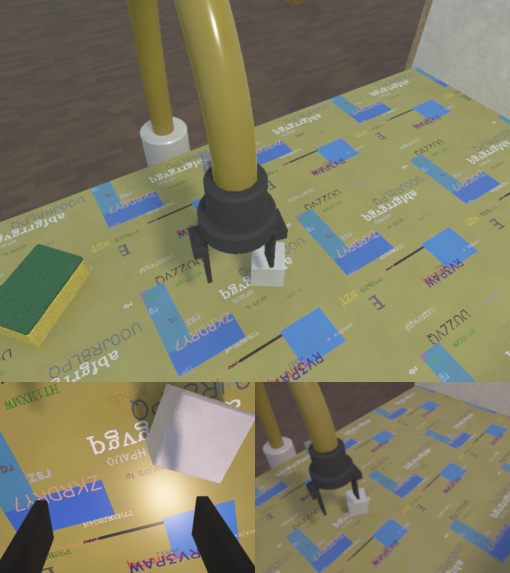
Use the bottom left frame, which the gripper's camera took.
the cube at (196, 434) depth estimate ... 12.9 cm
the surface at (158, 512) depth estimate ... 20.9 cm
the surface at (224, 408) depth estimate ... 12.3 cm
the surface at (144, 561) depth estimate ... 23.7 cm
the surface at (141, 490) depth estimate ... 19.8 cm
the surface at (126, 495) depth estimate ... 20.0 cm
